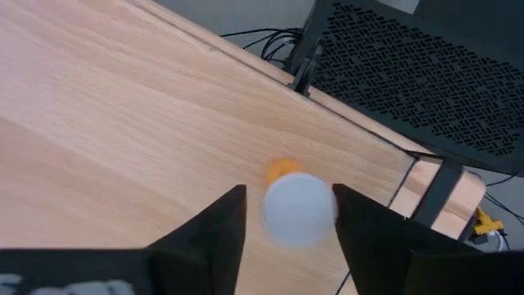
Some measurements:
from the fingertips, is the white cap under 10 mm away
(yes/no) No
